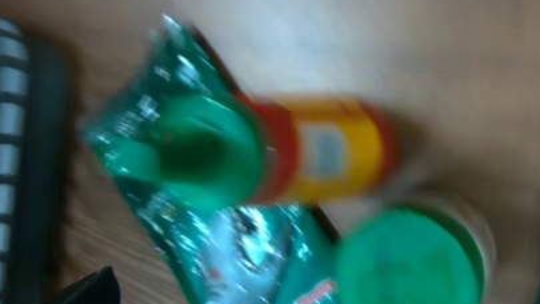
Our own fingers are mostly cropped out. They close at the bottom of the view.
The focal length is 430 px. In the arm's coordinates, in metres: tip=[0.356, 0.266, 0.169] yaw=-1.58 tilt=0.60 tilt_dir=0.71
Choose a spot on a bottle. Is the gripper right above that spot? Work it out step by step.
Bottle: pixel (238, 151)
Where the gripper would land: (421, 221)
Offset right in the image: about -0.045 m
Offset up in the image: about 0.031 m
Image right, in the arm's axes = (cos(yaw), sin(yaw)) = (cos(-1.58), sin(-1.58)) = (-0.009, -1.000)
Image up, in the arm's axes = (-sin(yaw), cos(yaw)) = (1.000, -0.009)
Move = offset right * image right + offset up * image up = -0.045 * (-0.009, -1.000) + 0.031 * (1.000, -0.009) = (0.031, 0.045) m
Target = tip + move = (0.356, 0.266) + (0.031, 0.045) = (0.387, 0.311) m
Distance to move = sqrt(0.031^2 + 0.045^2) = 0.055 m
Lined up (within 0.02 m)? 0.055 >= 0.02, so no
